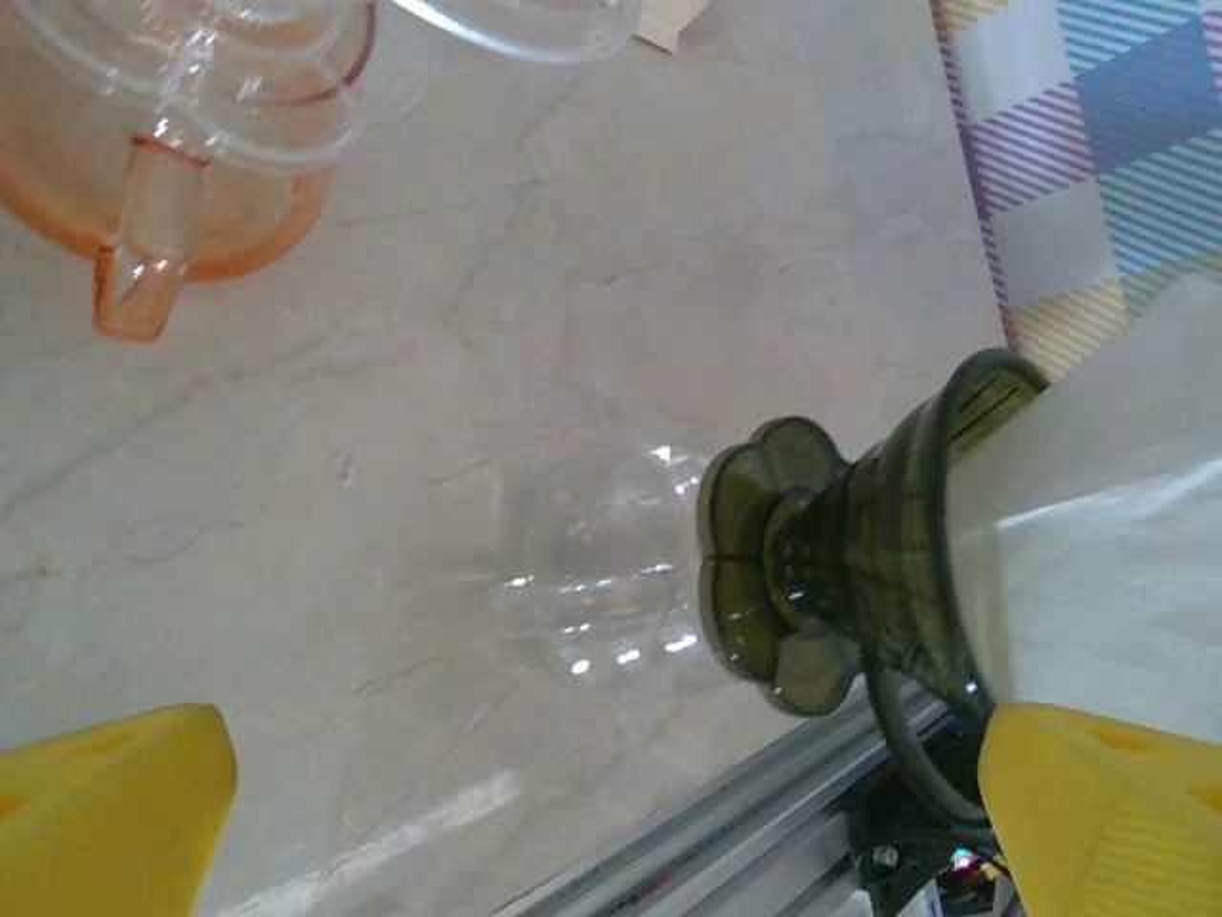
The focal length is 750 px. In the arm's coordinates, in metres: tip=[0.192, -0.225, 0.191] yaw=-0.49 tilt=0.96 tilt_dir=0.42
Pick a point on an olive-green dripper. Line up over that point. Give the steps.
Olive-green dripper: pixel (825, 572)
Where the gripper would land: (217, 692)
Offset right in the image ≈ 0.124 m
Offset up in the image ≈ 0.032 m
Image right, in the arm's axes = (cos(yaw), sin(yaw)) = (cos(-0.49), sin(-0.49)) = (0.882, -0.471)
Image up, in the arm's axes = (-sin(yaw), cos(yaw)) = (0.471, 0.882)
Move = offset right × image right + offset up × image up = 0.124 × (0.882, -0.471) + 0.032 × (0.471, 0.882) = (0.124, -0.030) m
New position = tip + move = (0.192, -0.225) + (0.124, -0.030) = (0.316, -0.255) m
Length of the move = √(0.124² + (-0.030)²) = 0.128 m
Lined up to begin with (within 0.02 m)? 0.128 ≥ 0.02, so no
